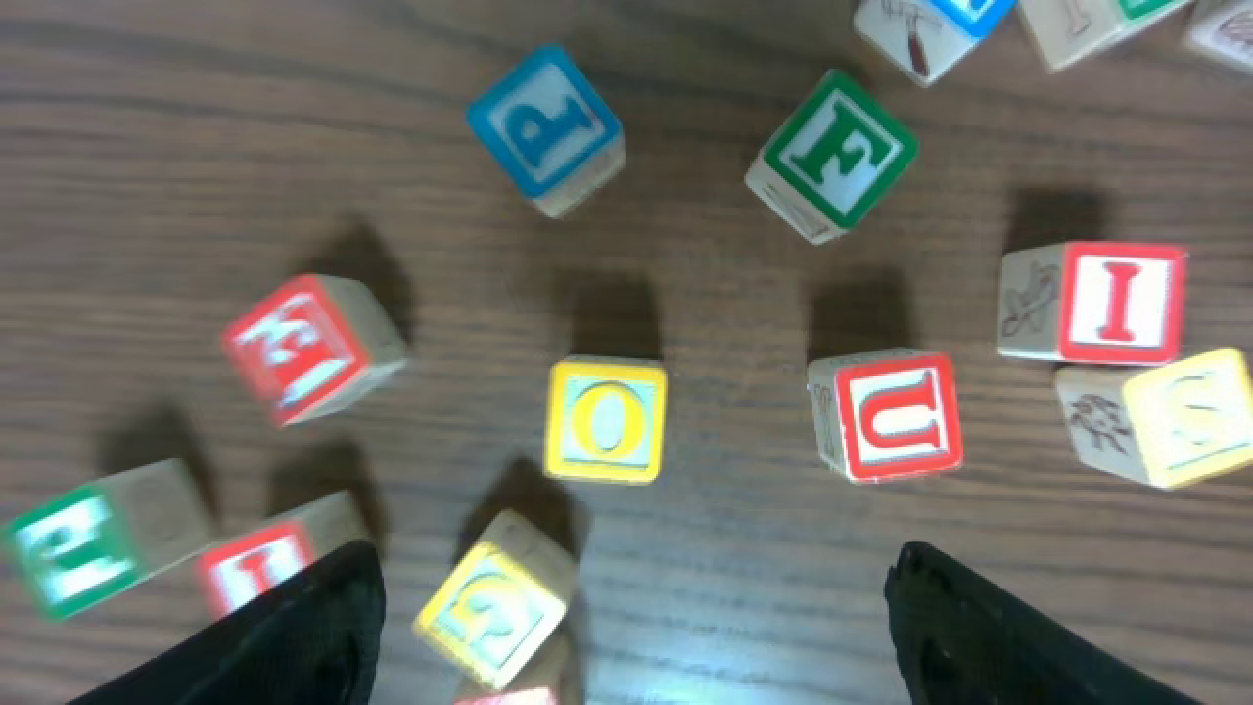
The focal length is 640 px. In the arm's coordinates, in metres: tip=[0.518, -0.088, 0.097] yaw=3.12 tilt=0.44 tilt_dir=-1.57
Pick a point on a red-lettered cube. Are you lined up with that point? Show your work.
Red-lettered cube: at (316, 345)
Spot straight below the gripper: (629, 480)
Gap right in the picture ≈ -0.082 m
Gap up in the picture ≈ 0.033 m
Picture right, in the arm's axes = (cos(yaw), sin(yaw)) = (cos(3.12), sin(3.12)) = (-1.000, 0.022)
Picture up, in the arm's axes = (-sin(yaw), cos(yaw)) = (-0.022, -1.000)
Move = gap right × picture right + gap up × picture up = -0.082 × (-1.000, 0.022) + 0.033 × (-0.022, -1.000) = (0.081, -0.035) m
Goal = tip + move = (0.518, -0.088) + (0.081, -0.035) = (0.599, -0.123) m
Length of the move = √(0.081² + (-0.035)²) = 0.088 m
Lined up (within 0.02 m)? 0.088 ≥ 0.02, so no
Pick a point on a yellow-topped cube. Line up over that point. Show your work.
Yellow-topped cube: at (607, 390)
Spot straight below the gripper: (629, 480)
Gap right in the picture ≈ -0.005 m
Gap up in the picture ≈ 0.023 m
Picture right, in the arm's axes = (cos(yaw), sin(yaw)) = (cos(3.12), sin(3.12)) = (-1.000, 0.022)
Picture up, in the arm's axes = (-sin(yaw), cos(yaw)) = (-0.022, -1.000)
Move = gap right × picture right + gap up × picture up = -0.005 × (-1.000, 0.022) + 0.023 × (-0.022, -1.000) = (0.004, -0.023) m
Goal = tip + move = (0.518, -0.088) + (0.004, -0.023) = (0.522, -0.111) m
Length of the move = √(0.004² + (-0.023)²) = 0.023 m
Lined up before moving (within 0.02 m)? 0.023 ≥ 0.02, so no
